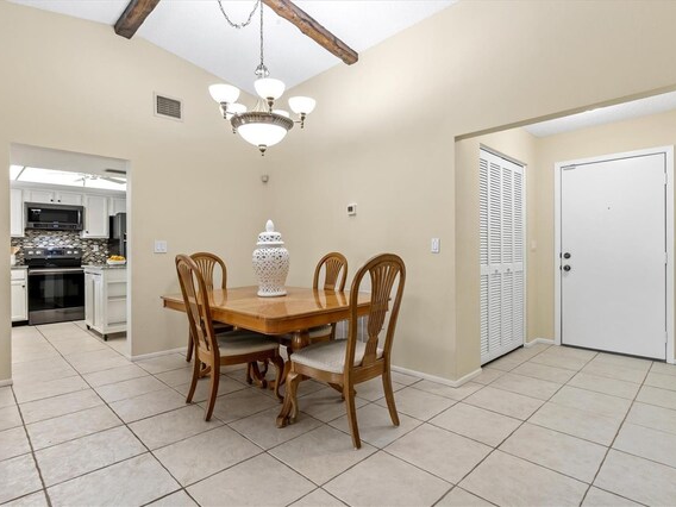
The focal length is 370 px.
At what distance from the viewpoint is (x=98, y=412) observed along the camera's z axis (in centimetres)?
249

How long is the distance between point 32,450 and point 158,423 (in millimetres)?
601

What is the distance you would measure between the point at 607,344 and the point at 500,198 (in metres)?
1.92

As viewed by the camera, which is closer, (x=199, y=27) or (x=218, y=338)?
(x=218, y=338)

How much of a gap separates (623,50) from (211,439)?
321 cm

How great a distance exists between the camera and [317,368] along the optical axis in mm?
2121

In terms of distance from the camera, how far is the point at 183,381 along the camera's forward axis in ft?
10.1

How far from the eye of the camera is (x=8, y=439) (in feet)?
7.02

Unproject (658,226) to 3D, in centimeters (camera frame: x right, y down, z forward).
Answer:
(308, -26, 348)

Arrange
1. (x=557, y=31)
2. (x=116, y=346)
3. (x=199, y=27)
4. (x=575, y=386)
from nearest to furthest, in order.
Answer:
(x=557, y=31)
(x=575, y=386)
(x=199, y=27)
(x=116, y=346)

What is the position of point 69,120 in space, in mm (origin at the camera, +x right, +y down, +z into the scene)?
(-2323, -1151, 3280)

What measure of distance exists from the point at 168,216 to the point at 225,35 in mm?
1834

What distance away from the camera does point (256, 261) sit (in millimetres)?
2753

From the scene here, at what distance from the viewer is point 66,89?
10.7 ft

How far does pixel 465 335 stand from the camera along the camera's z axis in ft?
9.88

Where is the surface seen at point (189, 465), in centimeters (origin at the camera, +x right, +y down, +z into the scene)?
(-73, 105, 185)

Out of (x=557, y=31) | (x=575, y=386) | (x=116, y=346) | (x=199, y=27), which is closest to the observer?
(x=557, y=31)

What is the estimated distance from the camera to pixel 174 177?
154 inches

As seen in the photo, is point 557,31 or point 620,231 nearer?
point 557,31

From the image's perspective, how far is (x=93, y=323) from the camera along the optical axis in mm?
4839

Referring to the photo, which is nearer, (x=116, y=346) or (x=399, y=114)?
(x=399, y=114)

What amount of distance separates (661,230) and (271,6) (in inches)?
159

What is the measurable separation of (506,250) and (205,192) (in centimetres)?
327
